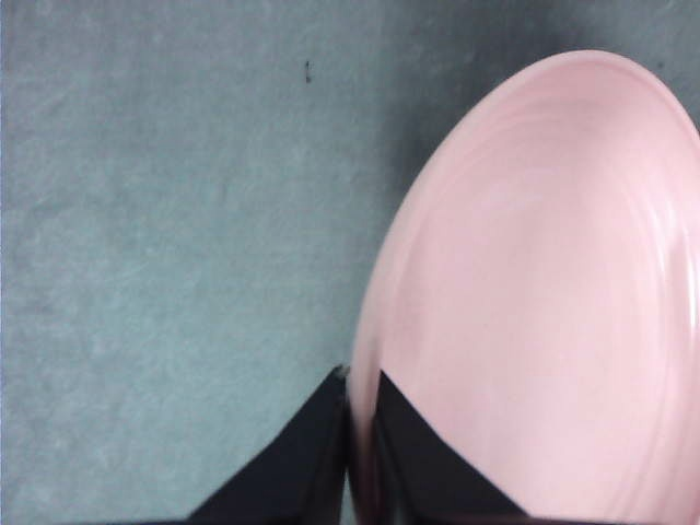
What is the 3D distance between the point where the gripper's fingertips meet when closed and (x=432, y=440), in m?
0.038

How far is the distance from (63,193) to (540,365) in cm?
36.5

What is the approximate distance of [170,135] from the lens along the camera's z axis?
0.368m

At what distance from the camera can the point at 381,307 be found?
101 mm

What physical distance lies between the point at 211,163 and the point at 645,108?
28.3cm

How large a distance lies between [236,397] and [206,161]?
171mm

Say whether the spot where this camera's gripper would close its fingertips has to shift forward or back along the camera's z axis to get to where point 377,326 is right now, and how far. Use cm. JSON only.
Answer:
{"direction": "back", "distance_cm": 2.5}

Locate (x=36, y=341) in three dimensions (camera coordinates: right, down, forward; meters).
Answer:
(-0.240, 0.059, 0.373)

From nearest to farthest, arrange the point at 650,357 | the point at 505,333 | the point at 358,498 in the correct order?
the point at 358,498 < the point at 505,333 < the point at 650,357

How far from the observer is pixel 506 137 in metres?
0.144

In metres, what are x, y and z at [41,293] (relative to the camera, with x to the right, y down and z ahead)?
(-0.238, 0.023, 0.375)

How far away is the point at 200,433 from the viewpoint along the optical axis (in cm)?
35.1

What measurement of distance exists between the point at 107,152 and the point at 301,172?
0.491ft

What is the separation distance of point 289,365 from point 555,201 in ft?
0.758

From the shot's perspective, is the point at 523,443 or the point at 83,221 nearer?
the point at 523,443

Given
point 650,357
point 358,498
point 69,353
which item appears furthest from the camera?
point 69,353

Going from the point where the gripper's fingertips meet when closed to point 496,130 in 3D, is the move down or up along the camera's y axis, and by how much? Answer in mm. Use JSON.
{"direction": "up", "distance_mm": 67}

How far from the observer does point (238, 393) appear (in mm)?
349

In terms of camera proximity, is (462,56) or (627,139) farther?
(462,56)

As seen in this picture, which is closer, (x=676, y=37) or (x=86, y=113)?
(x=676, y=37)

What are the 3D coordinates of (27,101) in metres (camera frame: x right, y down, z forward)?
(-0.257, -0.126, 0.387)

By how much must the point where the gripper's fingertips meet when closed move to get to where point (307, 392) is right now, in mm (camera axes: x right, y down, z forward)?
(-36, 59, 219)

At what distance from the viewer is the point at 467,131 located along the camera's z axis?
0.442 ft

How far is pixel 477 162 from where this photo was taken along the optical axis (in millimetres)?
141

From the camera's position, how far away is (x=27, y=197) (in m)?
0.381

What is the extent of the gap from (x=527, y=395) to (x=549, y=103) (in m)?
0.089

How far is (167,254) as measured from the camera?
14.27 inches
